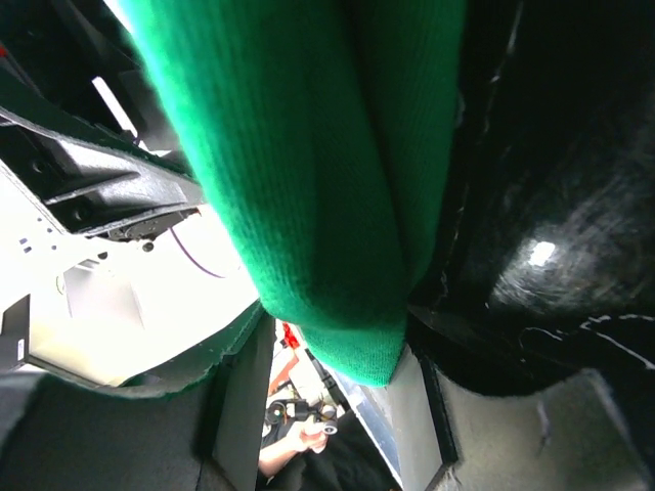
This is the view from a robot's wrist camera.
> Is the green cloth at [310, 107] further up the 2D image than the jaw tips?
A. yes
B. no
A. yes
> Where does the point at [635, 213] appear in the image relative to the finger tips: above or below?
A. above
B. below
A. above
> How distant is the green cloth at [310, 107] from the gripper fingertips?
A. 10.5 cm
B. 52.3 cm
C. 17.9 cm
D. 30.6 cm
A. 10.5 cm
